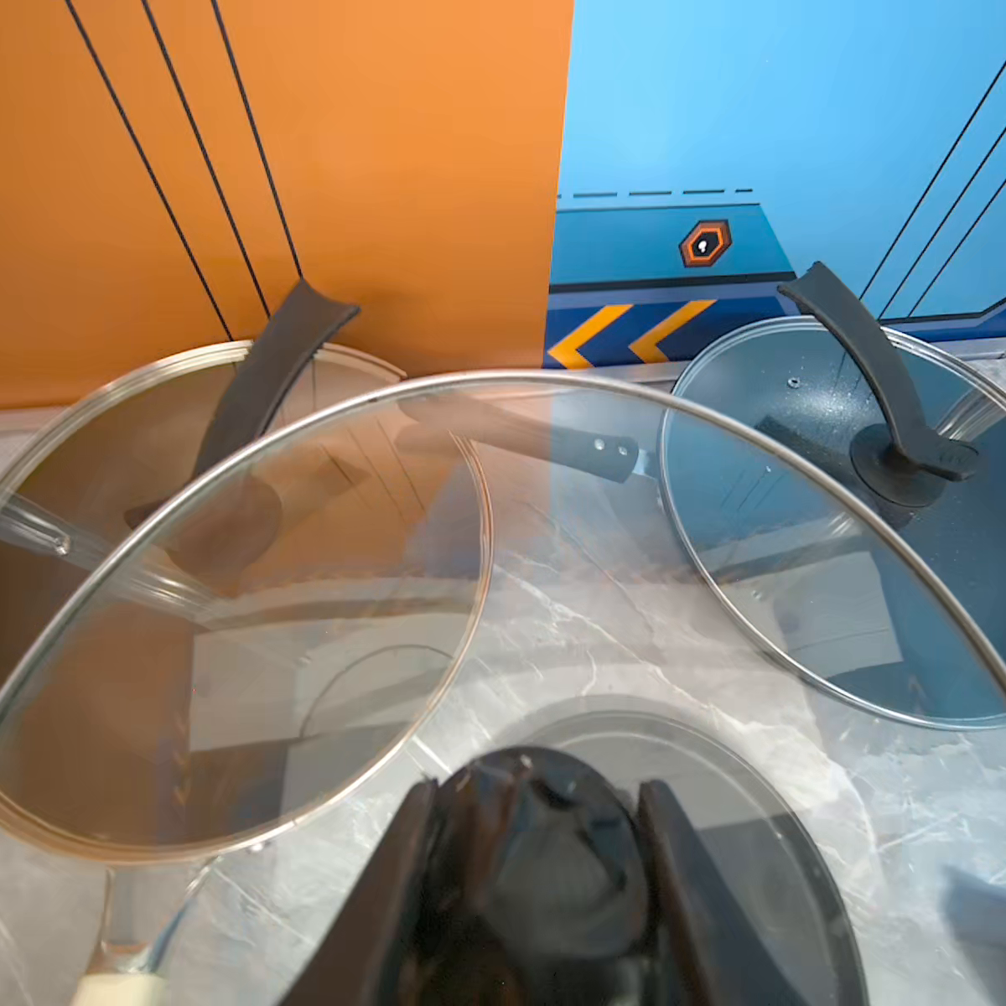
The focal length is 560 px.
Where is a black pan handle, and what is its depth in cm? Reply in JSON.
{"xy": [825, 298], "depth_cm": 35.7}
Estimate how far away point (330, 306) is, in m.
0.32
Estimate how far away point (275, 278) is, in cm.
44.5
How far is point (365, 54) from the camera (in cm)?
33.7
